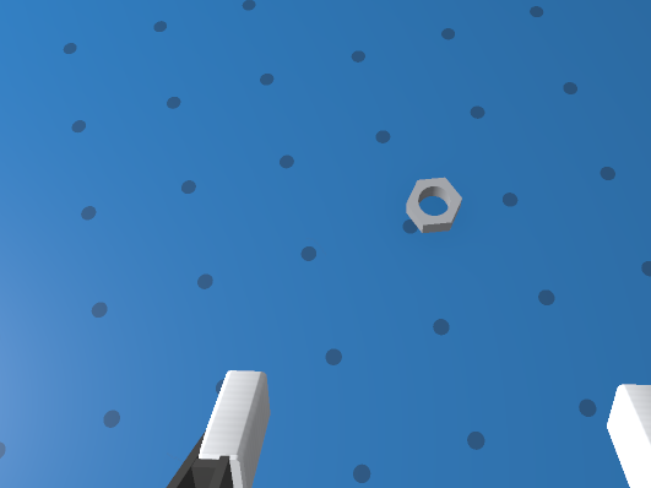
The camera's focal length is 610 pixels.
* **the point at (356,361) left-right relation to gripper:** left
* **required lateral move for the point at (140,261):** left
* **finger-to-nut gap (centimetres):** 10.0
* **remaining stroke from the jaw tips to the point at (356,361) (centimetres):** 6.1
